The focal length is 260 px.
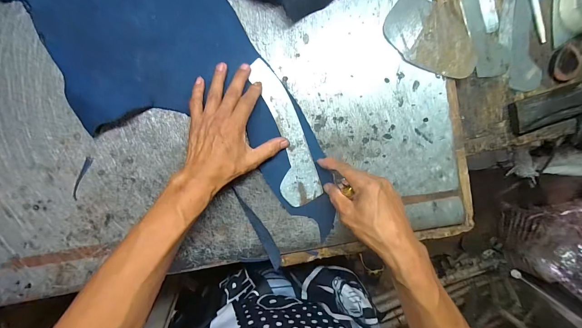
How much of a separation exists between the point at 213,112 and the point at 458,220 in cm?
39.3

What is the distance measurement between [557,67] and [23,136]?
2.661 feet

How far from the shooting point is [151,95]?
0.361 m

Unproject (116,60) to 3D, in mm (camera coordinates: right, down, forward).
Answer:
(-233, -138, 351)

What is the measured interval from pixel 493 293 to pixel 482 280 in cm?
7.7

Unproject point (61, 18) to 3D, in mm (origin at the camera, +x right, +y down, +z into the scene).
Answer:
(-301, -190, 345)

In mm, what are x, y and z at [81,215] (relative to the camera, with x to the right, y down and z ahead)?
(-293, 72, 368)

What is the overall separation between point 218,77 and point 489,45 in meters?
0.431

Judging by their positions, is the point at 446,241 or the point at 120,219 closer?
the point at 120,219

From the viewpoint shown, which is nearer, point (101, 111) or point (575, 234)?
point (101, 111)

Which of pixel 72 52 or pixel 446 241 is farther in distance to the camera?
pixel 446 241

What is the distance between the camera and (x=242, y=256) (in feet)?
1.276

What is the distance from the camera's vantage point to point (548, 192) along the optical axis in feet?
4.562

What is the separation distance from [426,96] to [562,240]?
1362mm

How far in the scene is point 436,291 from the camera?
0.282 metres

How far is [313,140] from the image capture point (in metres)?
0.387

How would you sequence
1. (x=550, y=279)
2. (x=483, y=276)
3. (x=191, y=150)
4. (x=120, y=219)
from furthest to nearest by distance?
(x=483, y=276) → (x=550, y=279) → (x=120, y=219) → (x=191, y=150)

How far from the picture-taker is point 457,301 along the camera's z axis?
136.6cm

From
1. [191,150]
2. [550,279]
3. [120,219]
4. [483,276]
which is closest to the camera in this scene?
[191,150]

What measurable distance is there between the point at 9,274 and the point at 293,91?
46.7 cm

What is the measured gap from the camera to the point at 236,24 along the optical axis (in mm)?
368

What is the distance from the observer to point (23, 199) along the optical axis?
0.360 metres

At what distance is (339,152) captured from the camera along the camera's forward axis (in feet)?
1.286
